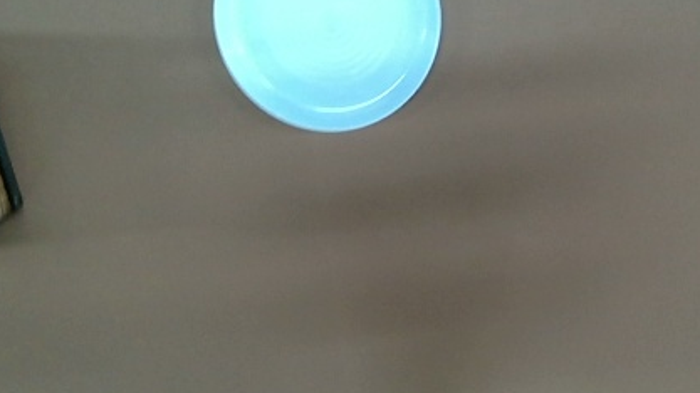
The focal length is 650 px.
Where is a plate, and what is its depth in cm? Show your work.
Position in the image: (326, 5)
Edges: (214, 15), (440, 15)
Span in the image = 440 − 214 = 226 px
True span ≈ 18.7 cm
Depth = focal length × true span / span in the image = 650 × 18.7 / 226 = 53.8 cm
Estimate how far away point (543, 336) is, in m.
0.66
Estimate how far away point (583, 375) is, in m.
0.68
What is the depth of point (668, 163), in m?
0.61
